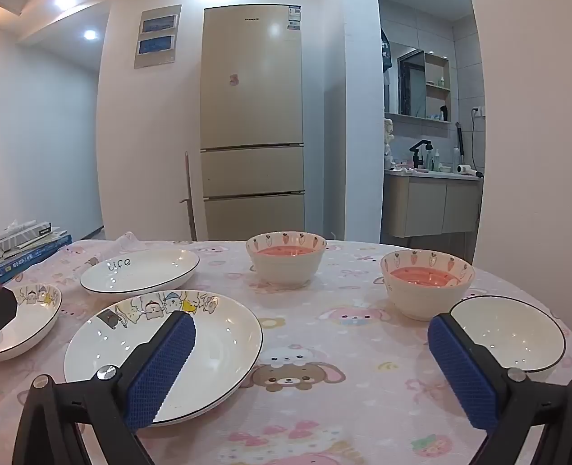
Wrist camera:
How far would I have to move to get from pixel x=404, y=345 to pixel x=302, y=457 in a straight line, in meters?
roughly 0.17 m
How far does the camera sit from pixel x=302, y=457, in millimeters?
roughly 145 mm
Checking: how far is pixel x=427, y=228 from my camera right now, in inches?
roughly 66 in
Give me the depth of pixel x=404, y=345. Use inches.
roughly 10 in
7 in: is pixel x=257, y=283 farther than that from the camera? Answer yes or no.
yes
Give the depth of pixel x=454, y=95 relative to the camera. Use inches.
roughly 73 in
